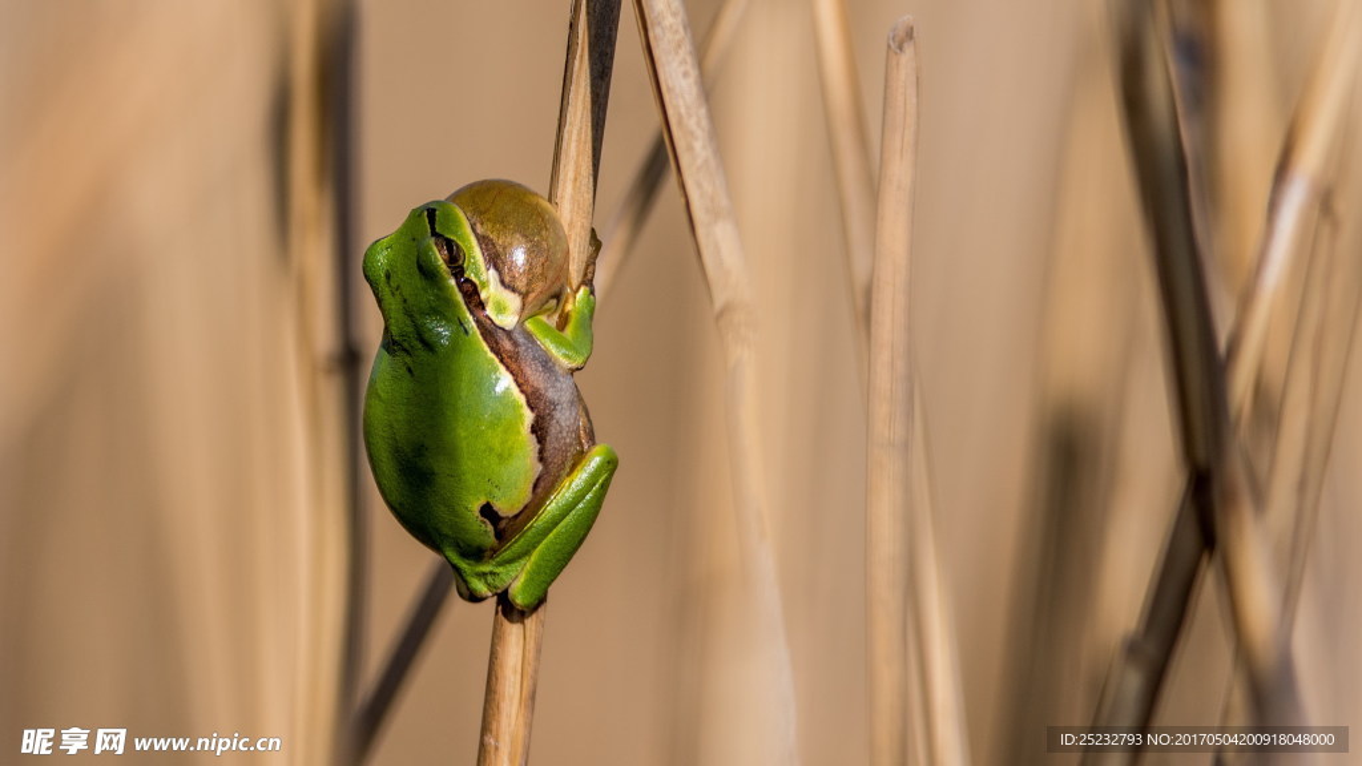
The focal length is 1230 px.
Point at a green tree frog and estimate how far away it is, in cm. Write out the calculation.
Position in the image: (487, 388)
Endpoints: (462, 188), (511, 601)
Span in the image = √((511 − 462)² + (601 − 188)²) = 416 px
True span ≈ 4.0 cm
Depth = focal length × true span ÷ span in the image = 1230 × 4.0 ÷ 416 = 11.8 cm
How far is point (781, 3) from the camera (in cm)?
16.5
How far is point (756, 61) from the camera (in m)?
0.169
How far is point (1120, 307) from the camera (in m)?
0.168
